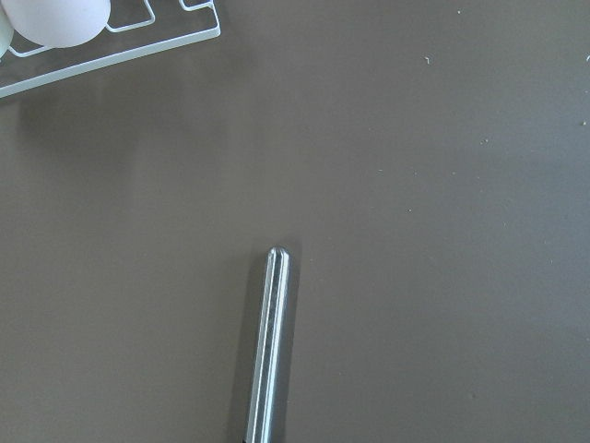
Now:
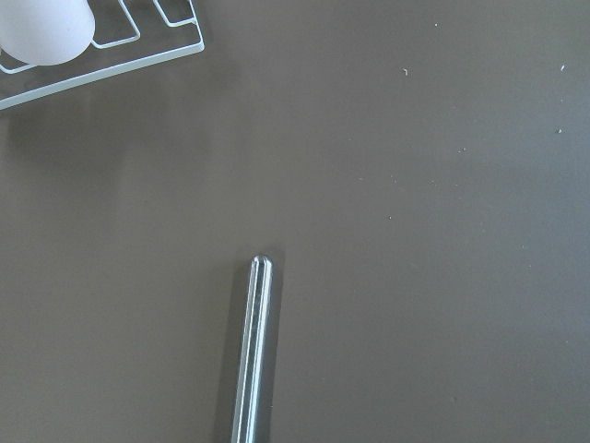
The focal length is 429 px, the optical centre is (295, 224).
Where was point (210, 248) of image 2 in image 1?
[226, 239]
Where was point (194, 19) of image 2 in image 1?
[210, 3]
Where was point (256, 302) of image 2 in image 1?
[273, 294]
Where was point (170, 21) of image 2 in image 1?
[185, 5]
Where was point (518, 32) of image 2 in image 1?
[543, 21]
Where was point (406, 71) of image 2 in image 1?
[427, 59]
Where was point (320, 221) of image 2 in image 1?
[338, 212]
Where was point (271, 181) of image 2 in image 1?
[288, 171]
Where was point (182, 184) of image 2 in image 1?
[197, 173]
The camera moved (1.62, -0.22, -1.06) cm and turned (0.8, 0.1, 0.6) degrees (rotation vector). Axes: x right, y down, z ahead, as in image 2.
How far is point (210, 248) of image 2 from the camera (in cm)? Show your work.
Same point in image 1: (226, 239)
Lens distortion: small
With the camera's turn undone = (226, 239) rotated by (-0.8, -0.1, -0.6) degrees = (225, 246)
Parallax in x = 225 − 210 = 15 px
Pixels from centre = 225 − 295 = -70 px
Depth = (focal length × move right − pixels from centre × move ahead) / parallax = (429 × 1.62 − (-70) × (-1.06)) / 15 = (694.98 − 74.2) / 15 = 620.78 / 15 = 41.4 cm
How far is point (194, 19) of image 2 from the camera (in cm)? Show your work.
Same point in image 1: (210, 3)
Lens distortion: small
With the camera's turn undone = (210, 3) rotated by (-0.8, -0.1, -0.6) degrees = (208, 11)
Parallax in x = 208 − 194 = 14 px
Pixels from centre = 208 − 295 = -87 px
Depth = (focal length × move right − pixels from centre × move ahead) / parallax = (429 × 1.62 − (-87) × (-1.06)) / 14 = (694.98 − 92.22) / 14 = 602.76 / 14 = 43.1 cm
